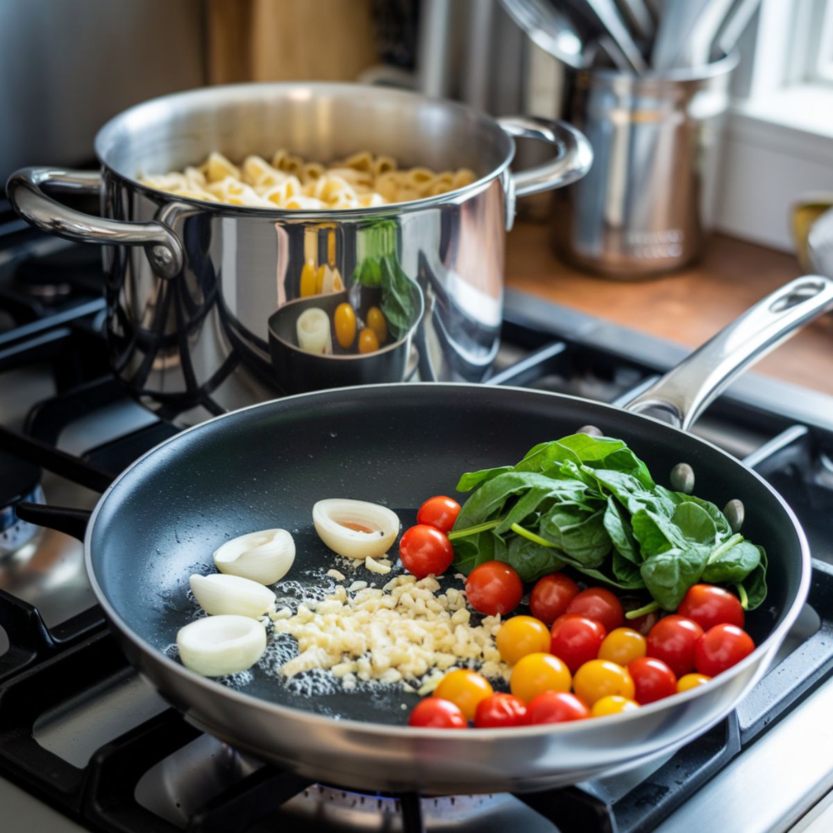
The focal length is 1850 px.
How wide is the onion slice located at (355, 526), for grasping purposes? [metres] 0.027m
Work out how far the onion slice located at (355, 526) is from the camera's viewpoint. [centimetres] 87.4cm
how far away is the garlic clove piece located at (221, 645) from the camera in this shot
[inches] 30.1in
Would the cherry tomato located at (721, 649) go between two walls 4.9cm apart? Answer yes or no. Yes
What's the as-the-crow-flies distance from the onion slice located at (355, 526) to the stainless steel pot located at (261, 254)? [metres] 0.136m
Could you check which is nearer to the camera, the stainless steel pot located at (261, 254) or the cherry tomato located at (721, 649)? The cherry tomato
